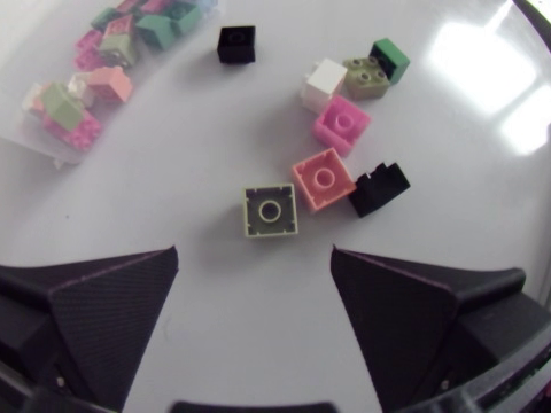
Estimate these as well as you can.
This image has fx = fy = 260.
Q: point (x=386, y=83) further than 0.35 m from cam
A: no
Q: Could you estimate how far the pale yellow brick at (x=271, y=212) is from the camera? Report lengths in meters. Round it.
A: 0.16 m
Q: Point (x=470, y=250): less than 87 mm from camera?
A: no
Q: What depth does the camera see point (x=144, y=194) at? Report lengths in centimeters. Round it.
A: 18 cm
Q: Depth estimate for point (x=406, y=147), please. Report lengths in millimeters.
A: 192 mm
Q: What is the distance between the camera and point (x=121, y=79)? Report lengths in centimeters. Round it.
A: 17 cm
